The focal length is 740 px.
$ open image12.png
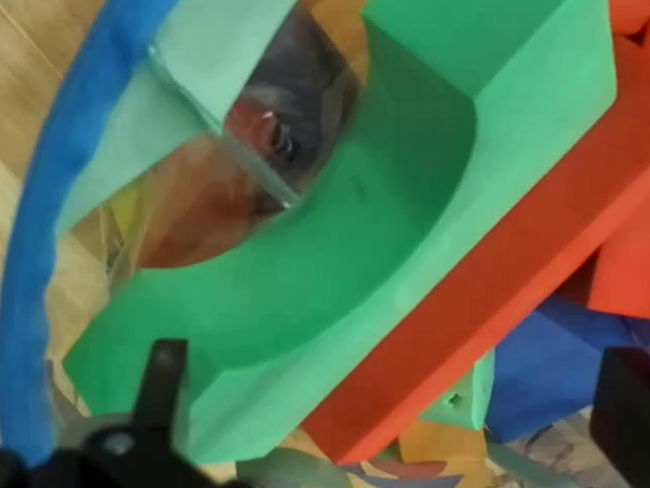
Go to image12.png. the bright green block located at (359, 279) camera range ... 0.197 metres
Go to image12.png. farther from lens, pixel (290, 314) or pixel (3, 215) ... Pixel (3, 215)
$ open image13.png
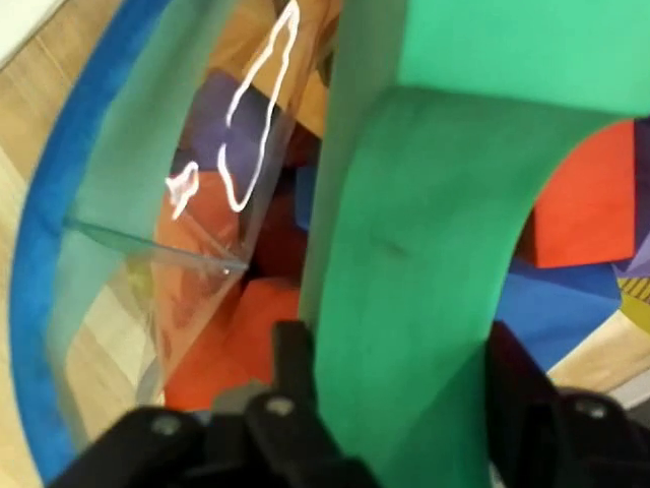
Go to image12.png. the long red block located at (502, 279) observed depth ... 0.219 metres
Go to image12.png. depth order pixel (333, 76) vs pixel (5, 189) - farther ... Pixel (5, 189)
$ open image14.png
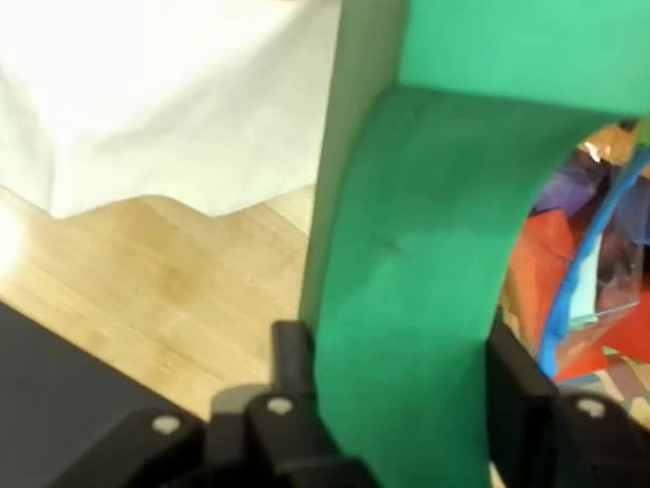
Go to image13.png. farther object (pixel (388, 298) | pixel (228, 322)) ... Pixel (228, 322)
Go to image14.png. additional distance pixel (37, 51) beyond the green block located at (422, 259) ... 0.245 metres
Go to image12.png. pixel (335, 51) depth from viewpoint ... 0.281 metres
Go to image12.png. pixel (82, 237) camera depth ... 0.402 metres
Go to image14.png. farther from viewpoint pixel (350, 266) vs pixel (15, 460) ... Pixel (15, 460)
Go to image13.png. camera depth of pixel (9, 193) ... 0.416 metres
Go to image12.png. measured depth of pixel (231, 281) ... 0.203 metres
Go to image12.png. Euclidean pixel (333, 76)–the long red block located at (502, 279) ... 0.106 metres
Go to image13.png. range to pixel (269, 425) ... 0.118 metres
